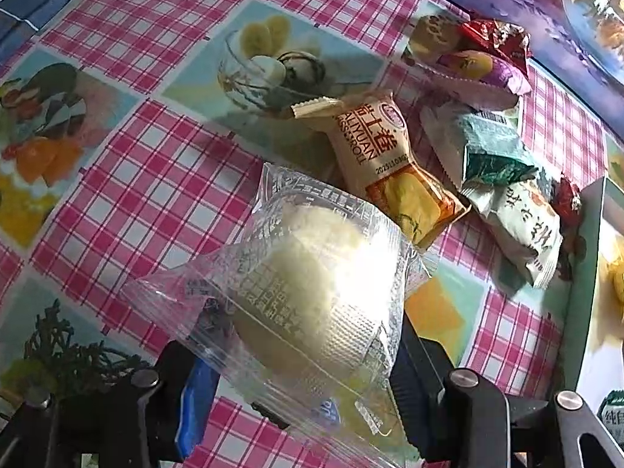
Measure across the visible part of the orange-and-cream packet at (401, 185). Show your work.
Physical size ≈ 9.3 cm
Edge pixels: (338, 99), (438, 234)
Size in the image = √((438 - 338)² + (234 - 99)²) = 168 px
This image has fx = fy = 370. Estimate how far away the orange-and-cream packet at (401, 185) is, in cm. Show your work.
Depth = focal length × physical size / size in the image = 370 × 9.3 / 168 = 20.5 cm
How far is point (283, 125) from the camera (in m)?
0.221
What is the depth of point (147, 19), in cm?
23.3
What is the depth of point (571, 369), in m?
0.177
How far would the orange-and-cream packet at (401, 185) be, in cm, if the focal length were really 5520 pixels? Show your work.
Depth = focal length × physical size / size in the image = 5520 × 9.3 / 168 = 305.6 cm
